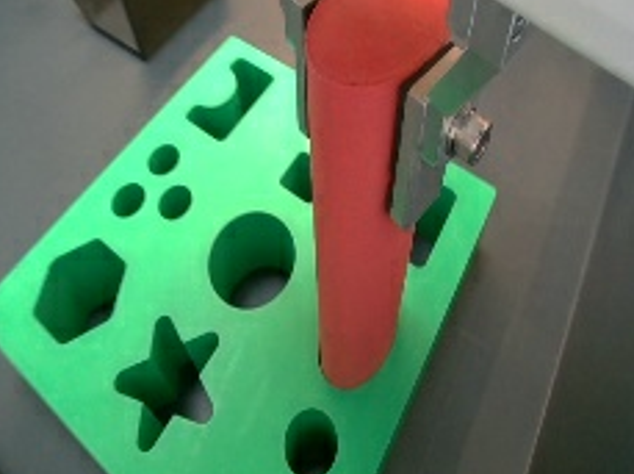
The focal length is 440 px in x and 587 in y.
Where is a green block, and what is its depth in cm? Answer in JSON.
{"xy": [217, 417], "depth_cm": 22.4}
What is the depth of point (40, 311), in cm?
25.5
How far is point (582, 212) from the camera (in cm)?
34.0
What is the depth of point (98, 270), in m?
0.286
